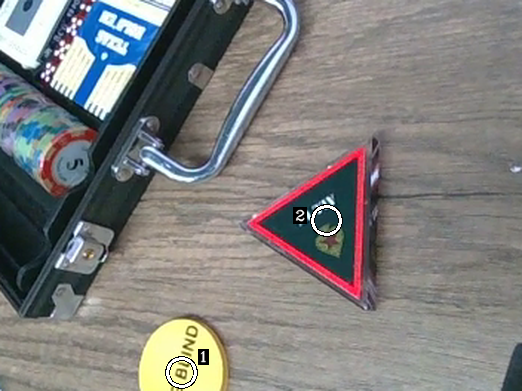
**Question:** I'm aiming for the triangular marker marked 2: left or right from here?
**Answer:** Right

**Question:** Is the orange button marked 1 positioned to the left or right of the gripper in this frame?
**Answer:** Left

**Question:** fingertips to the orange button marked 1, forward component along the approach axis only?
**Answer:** 12.4 centimeters

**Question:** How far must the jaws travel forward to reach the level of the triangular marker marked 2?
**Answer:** 13.1 centimeters

